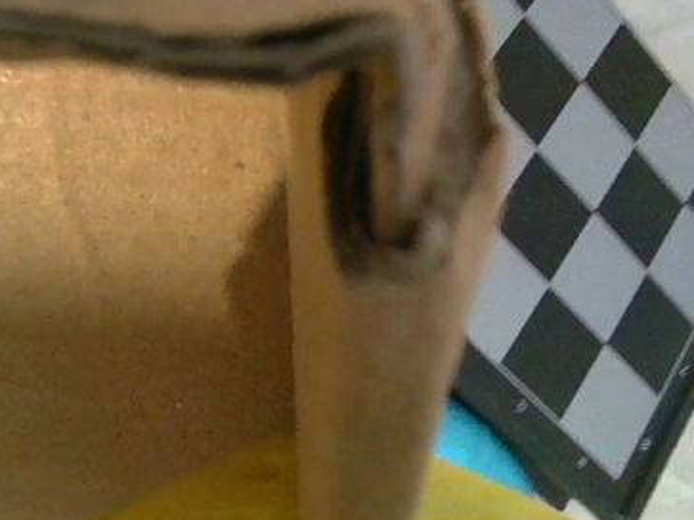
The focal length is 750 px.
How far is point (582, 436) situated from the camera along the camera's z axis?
12.63 inches

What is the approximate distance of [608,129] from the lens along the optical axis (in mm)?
328

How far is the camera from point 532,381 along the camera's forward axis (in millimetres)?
309

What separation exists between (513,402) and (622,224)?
3.69 inches

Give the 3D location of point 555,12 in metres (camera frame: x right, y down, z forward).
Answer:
(0.089, -0.105, 0.315)

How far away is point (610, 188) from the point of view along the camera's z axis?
32.8cm

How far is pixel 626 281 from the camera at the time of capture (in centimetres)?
33.3

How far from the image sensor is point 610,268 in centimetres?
32.8

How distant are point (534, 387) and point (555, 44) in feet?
0.47

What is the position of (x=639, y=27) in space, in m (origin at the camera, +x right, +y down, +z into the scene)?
(0.155, -0.124, 0.394)

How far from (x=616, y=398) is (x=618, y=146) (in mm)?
109

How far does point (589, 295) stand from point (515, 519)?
26.6 centimetres

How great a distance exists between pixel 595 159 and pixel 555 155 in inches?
0.88

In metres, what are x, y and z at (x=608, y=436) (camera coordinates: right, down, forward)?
(0.110, 0.074, 0.328)

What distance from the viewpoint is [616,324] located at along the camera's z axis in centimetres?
33.0

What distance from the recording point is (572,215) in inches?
12.53

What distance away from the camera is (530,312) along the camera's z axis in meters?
0.31
